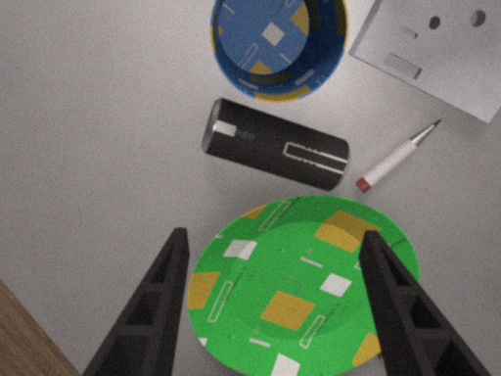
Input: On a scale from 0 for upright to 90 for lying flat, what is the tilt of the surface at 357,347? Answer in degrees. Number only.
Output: 58
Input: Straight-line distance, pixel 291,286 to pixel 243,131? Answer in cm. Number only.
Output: 22
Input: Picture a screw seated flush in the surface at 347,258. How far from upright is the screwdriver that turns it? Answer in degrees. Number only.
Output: 0
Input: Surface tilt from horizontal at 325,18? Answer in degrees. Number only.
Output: 88
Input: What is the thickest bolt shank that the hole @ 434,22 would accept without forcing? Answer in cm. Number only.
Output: 1
